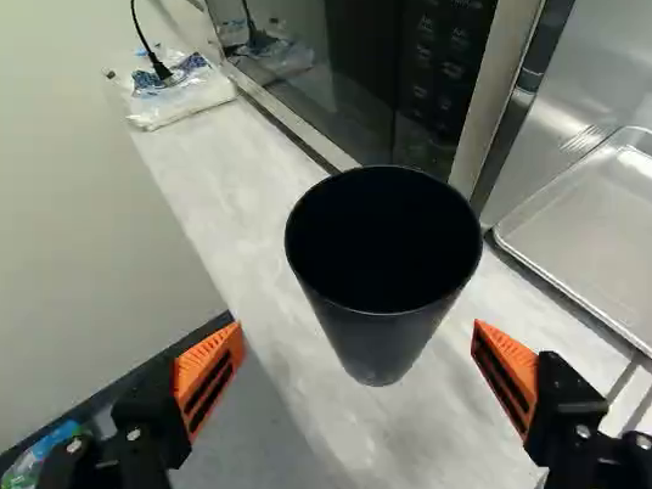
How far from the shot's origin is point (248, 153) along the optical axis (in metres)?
0.471

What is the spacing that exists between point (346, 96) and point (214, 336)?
0.769 feet

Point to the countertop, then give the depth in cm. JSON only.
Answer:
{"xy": [428, 453], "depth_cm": 20.6}

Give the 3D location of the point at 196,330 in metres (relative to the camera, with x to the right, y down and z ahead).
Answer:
(-0.521, 0.352, 1.214)

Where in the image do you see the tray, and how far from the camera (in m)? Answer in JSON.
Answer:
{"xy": [650, 231], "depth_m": 0.295}

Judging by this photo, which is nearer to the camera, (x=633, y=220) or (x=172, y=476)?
(x=633, y=220)

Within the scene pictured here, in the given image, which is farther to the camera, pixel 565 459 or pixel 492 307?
pixel 492 307

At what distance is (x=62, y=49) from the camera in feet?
1.783

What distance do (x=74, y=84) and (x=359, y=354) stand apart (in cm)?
72.5

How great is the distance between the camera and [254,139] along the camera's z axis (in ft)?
1.615

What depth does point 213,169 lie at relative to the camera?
457mm

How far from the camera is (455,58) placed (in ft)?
0.540

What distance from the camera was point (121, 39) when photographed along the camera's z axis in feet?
1.889

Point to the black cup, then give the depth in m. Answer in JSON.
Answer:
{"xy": [378, 331], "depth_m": 0.119}

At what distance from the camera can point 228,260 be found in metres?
0.351

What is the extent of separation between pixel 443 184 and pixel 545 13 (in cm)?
8.4

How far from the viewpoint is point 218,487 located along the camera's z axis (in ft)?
2.947

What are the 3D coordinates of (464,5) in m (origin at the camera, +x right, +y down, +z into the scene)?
(0.070, -0.121, 0.146)

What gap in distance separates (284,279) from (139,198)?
2.059 ft

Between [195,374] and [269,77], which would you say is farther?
[269,77]
